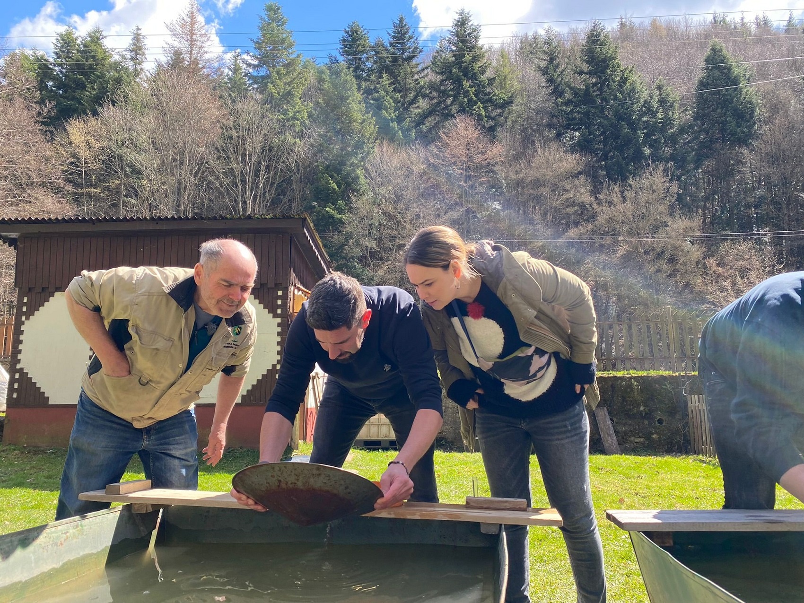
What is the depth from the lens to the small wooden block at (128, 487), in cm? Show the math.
Edges: (104, 491), (151, 483)
Actual size parallel to the image plane ≈ 19.6 cm
Size in the image = √((151 - 104)² + (491 - 483)²) = 48 px
Focal length ≈ 560 px
Depth = focal length · actual size / size in the image = 560 · 19.6 / 48 = 228.7 cm
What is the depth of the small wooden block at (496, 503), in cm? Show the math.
Edges: (465, 502), (527, 505)
Actual size parallel to the image plane ≈ 22.7 cm
Size in the image = √((527 - 465)² + (505 - 502)²) = 62 px
Depth = focal length · actual size / size in the image = 560 · 22.7 / 62 = 205.0 cm
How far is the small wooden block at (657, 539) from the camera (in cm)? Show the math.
Edges: (644, 533), (672, 533)
Actual size parallel to the image plane ≈ 9.3 cm
Size in the image = 672 - 644 = 28 px
Depth = focal length · actual size / size in the image = 560 · 9.3 / 28 = 186.0 cm
